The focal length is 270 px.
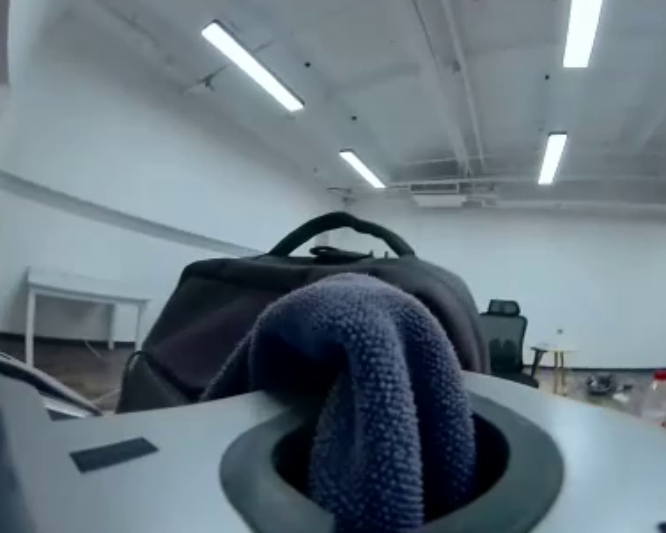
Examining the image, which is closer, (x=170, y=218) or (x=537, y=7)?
(x=537, y=7)

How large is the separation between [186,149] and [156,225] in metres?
1.00

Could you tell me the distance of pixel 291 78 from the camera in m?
2.86

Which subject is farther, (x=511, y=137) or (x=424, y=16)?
(x=511, y=137)

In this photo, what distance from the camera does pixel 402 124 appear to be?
338.0 cm

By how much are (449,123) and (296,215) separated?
9.949 feet

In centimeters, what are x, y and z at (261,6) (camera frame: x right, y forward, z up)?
(-83.6, 190.5, 239.3)

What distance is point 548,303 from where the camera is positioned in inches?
137.04

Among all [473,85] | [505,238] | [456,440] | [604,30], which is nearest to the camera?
[456,440]

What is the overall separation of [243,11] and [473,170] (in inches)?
160.00

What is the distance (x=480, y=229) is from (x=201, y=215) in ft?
14.76

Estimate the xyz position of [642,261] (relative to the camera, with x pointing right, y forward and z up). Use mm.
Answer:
(4894, 2564, -92)

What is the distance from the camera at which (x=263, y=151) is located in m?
4.08

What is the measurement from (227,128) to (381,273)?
13.683 feet

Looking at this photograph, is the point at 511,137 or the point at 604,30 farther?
the point at 511,137

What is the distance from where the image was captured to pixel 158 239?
3136 millimetres

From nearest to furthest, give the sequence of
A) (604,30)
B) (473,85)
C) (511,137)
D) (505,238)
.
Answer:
(604,30) → (473,85) → (511,137) → (505,238)

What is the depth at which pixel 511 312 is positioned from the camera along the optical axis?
2.36 metres

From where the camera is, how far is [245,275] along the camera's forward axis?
0.25m

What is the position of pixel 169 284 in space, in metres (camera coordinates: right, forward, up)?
(-2.085, 3.335, -0.255)

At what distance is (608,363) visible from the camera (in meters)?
2.77

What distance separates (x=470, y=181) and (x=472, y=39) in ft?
7.44

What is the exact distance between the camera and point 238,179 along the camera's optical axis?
3.85 metres
